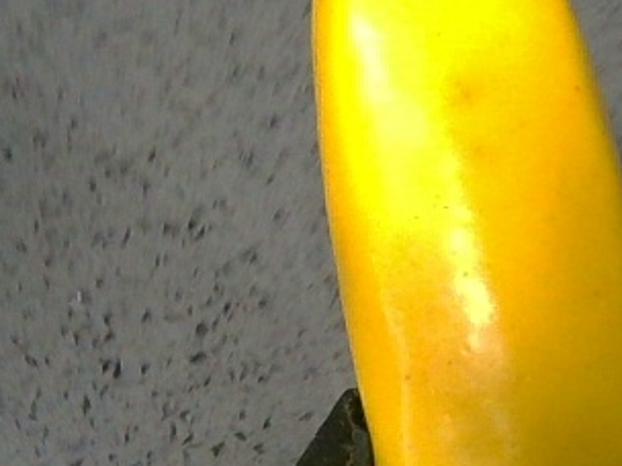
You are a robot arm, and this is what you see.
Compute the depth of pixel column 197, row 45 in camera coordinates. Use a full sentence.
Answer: The distance between the lens and pixel column 197, row 45 is 17.4 cm.
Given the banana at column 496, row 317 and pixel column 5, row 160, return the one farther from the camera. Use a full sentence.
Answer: From the camera's viewpoint, the farther of the banana at column 496, row 317 and pixel column 5, row 160 is pixel column 5, row 160.
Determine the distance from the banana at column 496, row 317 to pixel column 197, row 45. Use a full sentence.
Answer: The direct distance between the banana at column 496, row 317 and pixel column 197, row 45 works out to 11.6 cm.
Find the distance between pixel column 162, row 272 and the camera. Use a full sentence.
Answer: In this image, the depth of pixel column 162, row 272 is roughly 15.7 cm.
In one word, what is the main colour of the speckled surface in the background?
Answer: Grey
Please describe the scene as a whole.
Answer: A glossy yellow object resembling a banana fills much of the right side of the view, with bright highlights along its length. Behind it is a grey surface scattered with dark speckles. A small dark shape is partly visible at the bottom edge, beside the yellow object.
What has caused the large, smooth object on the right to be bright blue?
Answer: It is yellow, not blue.
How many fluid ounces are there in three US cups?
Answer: There are 24 US fluid ounces in three US cups.
